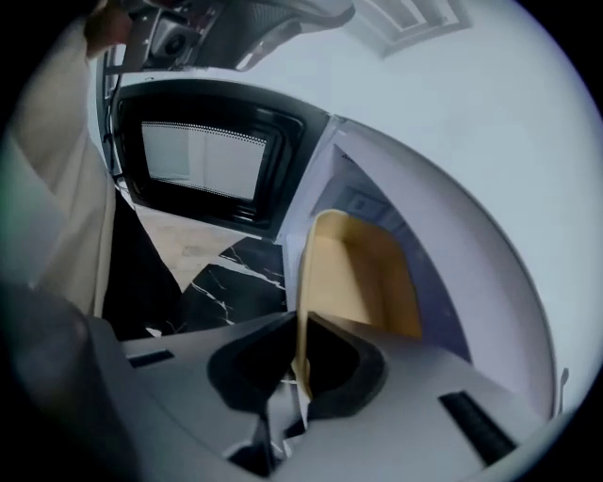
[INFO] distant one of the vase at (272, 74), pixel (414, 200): Not found.
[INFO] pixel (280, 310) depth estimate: 9.0 inches.
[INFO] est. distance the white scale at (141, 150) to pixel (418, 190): Not in frame.
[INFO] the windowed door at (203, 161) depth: 7.2 inches.
